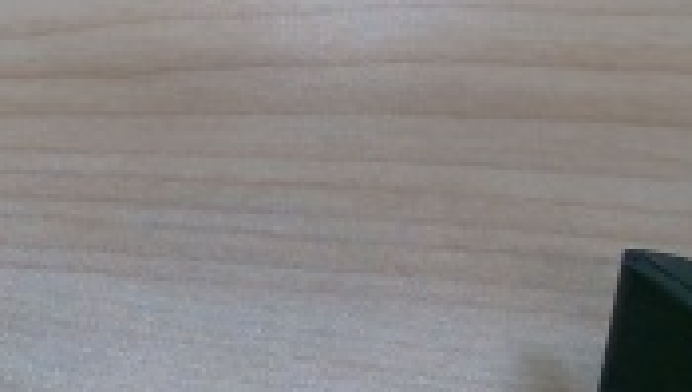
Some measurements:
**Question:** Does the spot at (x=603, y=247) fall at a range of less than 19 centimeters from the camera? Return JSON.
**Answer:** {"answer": true}

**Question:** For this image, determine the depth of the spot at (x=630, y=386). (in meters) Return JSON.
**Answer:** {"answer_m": 0.092}

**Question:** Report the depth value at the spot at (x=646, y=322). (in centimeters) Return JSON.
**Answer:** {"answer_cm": 9.0}

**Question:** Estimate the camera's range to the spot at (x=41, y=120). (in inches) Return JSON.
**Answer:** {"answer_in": 4.8}

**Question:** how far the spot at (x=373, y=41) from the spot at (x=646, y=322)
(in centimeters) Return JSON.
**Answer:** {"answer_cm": 6.6}

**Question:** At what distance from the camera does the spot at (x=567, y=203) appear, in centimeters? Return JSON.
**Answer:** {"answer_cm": 12.8}

